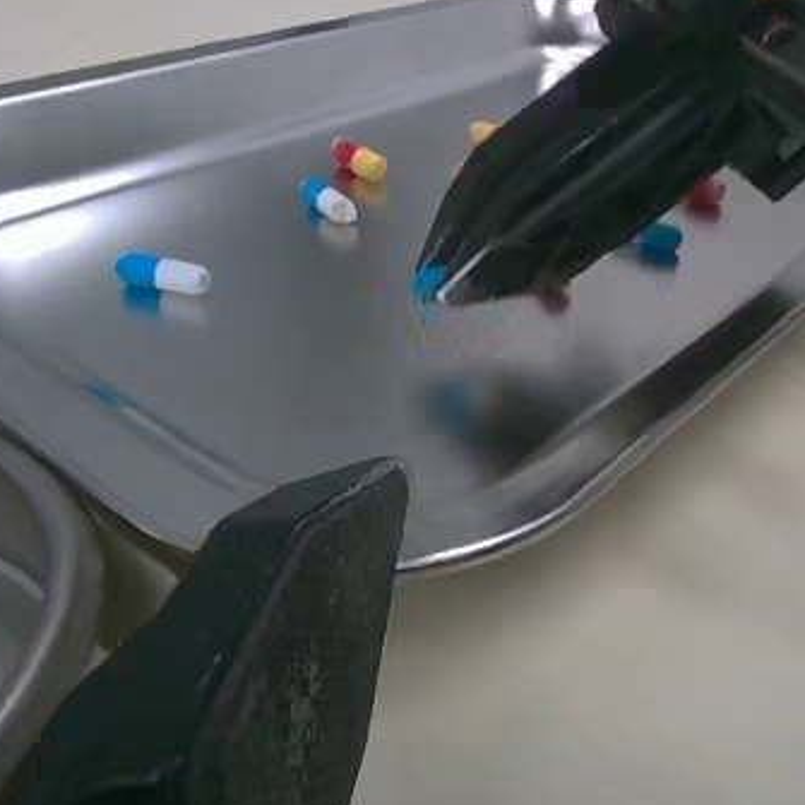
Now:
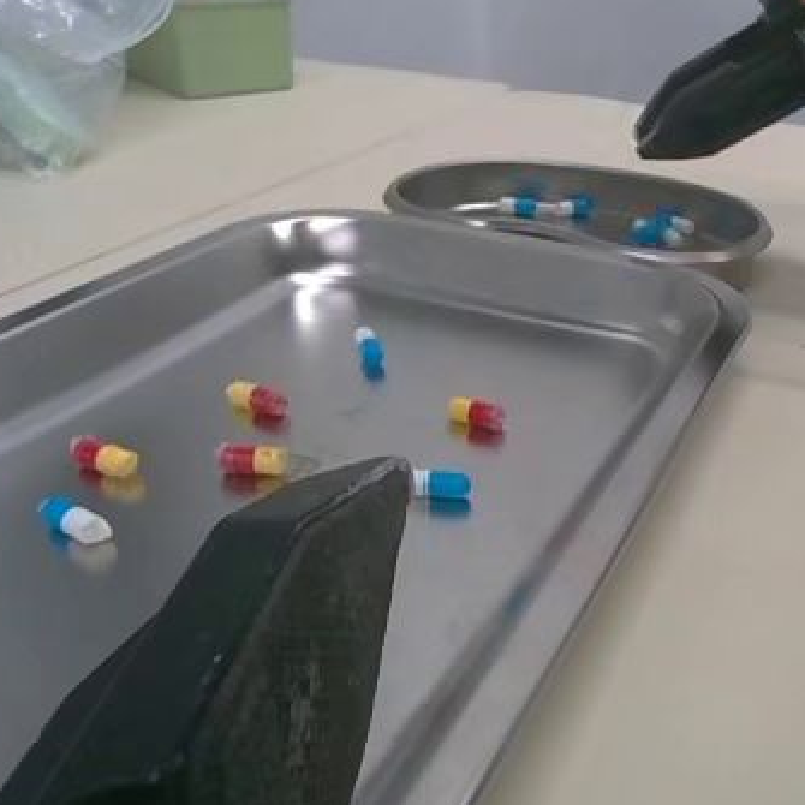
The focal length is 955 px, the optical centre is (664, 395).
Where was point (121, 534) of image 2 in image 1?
[364, 222]
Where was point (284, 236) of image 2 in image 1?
[545, 12]
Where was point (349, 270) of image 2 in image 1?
[598, 53]
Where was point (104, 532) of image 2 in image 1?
[350, 214]
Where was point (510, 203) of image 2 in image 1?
hidden
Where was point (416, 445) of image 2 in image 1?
hidden
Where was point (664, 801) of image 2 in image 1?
out of view
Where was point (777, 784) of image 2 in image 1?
out of view
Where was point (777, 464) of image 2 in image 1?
out of view
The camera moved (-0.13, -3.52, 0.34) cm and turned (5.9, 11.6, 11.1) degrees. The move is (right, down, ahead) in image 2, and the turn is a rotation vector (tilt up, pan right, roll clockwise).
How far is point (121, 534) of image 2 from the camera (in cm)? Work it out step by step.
Same point in image 1: (364, 222)
Lens distortion: small
With the camera's turn undone = (364, 222) rotated by (-5.9, -11.6, -11.1) degrees = (118, 396)
Disparity in y = 396 - 534 = -138 px
Pixels from centre = 396 - 395 = 1 px
Depth = (focal length * move down - pixels from centre * move ahead) / disparity = (955 * (-3.52) - 1 * 0.34) / (-138) = (-3361.6 - 0.34) / (-138) = -3361.94 / (-138) = 24.4 cm
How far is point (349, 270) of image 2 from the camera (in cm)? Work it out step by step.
Same point in image 1: (598, 53)
Lens distortion: small
With the camera's turn undone = (598, 53) rotated by (-5.9, -11.6, -11.1) degrees = (347, 186)
Disparity in y = 186 - 270 = -84 px
Pixels from centre = 186 - 395 = -209 px
Depth = (focal length * move down - pixels from centre * move ahead) / disparity = (955 * (-3.52) - (-209) * 0.34) / (-84) = (-3361.6 - (-71.06)) / (-84) = -3290.54 / (-84) = 39.2 cm
